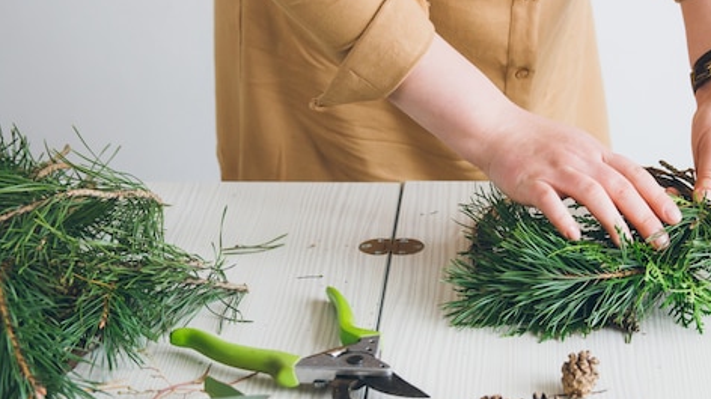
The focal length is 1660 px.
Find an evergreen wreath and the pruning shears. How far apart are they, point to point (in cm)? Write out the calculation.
Evergreen wreath: pixel (616, 274), depth: about 135.8 cm
Pruning shears: pixel (314, 368), depth: about 128.3 cm
Gap across the image: about 25.0 cm
Depth gap = 135.8 - 128.3 = 7.5 cm
Total distance = sqrt(gap across the image^2 + depth gap^2) = sqrt(25.0^2 + 7.5^2) = 26.1 cm
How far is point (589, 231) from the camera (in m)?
1.415
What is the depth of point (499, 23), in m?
1.708
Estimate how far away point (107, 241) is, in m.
1.423
